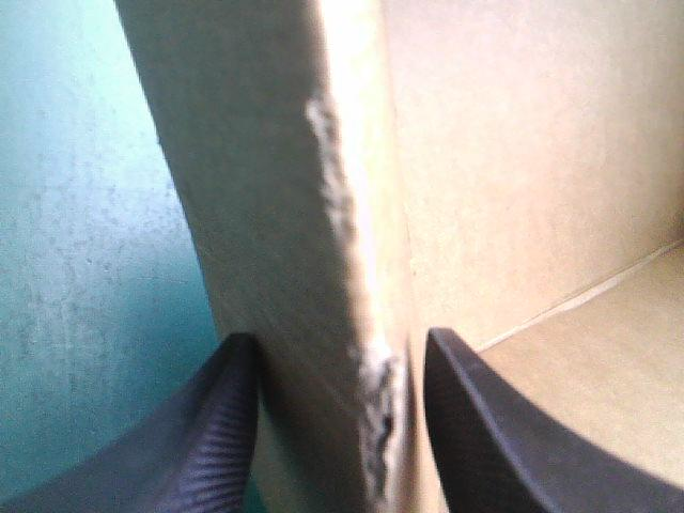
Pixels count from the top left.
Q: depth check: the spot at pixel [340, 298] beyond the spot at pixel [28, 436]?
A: nope
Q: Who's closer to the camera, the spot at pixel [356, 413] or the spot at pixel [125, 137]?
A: Pretty sure it's the spot at pixel [356, 413].
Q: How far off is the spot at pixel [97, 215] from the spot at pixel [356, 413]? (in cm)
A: Roughly 27.2 cm in a straight line.
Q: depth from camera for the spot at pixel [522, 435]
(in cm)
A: The spot at pixel [522, 435] sits about 7.6 cm away.
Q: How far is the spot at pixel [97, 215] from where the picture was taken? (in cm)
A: It's about 31.8 cm away.
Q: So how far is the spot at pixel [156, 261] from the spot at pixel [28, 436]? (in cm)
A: Roughly 11.2 cm.
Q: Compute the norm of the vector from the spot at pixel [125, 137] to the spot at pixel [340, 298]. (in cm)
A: Approximately 29.5 cm.
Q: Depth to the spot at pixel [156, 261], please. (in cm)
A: About 32.5 cm.
